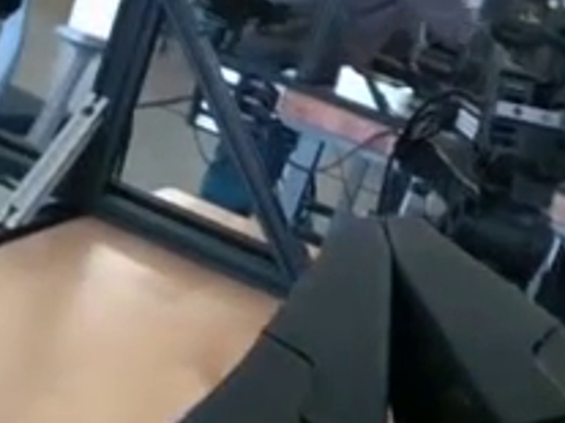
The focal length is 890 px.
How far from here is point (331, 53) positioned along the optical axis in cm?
233.1

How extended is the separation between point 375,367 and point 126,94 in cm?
79.3

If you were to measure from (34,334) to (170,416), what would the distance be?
111mm

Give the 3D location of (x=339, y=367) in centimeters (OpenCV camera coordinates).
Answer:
(0.5, 1.2, 7.1)

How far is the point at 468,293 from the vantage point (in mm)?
85

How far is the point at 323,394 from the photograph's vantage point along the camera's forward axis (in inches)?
2.65

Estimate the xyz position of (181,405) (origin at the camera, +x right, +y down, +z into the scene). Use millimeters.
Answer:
(-63, 120, 575)

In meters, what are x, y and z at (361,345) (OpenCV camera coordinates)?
(0.007, 0.011, 0.075)

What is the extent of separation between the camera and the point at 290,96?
2.358 m

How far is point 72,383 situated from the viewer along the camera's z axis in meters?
0.554

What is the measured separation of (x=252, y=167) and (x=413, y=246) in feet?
2.348

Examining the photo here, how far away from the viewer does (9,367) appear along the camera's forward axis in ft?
1.793

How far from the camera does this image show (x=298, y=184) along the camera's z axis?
236.8cm

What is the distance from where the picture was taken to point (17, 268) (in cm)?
67.9

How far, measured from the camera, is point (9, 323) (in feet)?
1.959
